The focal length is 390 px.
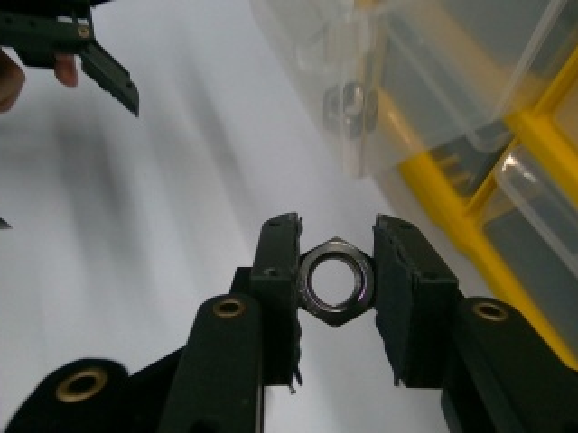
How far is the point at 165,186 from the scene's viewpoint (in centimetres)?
30.8

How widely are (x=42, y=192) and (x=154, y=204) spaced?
3.70 inches

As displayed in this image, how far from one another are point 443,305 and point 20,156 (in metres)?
0.367

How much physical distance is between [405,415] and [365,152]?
167 mm

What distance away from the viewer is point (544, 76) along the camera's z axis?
0.471ft

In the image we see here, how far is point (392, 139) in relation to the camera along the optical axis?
142 mm

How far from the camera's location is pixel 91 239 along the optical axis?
293 mm

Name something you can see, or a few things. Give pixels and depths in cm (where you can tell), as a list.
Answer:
- pulled-out clear drawer (385, 82)
- hex nut (335, 278): 26.5 cm

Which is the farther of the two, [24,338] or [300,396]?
[24,338]

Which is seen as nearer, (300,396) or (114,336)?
(300,396)

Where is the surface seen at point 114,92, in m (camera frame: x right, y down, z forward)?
(-0.100, -0.071, 0.226)

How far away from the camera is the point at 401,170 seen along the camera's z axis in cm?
29.3

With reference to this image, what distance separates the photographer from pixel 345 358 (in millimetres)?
243

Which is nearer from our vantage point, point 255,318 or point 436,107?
point 255,318

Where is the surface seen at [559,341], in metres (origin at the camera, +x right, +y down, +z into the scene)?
(0.152, 0.071, 0.216)

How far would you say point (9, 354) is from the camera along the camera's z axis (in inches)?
10.25

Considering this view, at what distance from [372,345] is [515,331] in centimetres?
19.4

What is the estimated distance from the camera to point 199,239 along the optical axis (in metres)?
0.286
